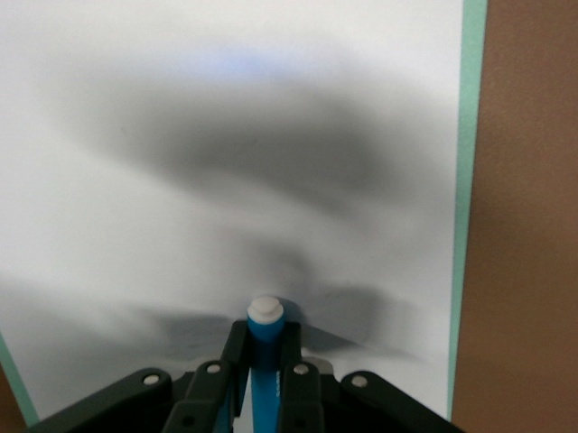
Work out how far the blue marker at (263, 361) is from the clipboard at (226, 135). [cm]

9.7 centimeters

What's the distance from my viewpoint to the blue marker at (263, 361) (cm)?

15.2 centimeters

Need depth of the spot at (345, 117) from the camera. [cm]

13.0 centimeters

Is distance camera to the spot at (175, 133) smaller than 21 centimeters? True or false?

true

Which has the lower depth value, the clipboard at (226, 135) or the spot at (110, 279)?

the clipboard at (226, 135)

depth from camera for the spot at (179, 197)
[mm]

142 millimeters

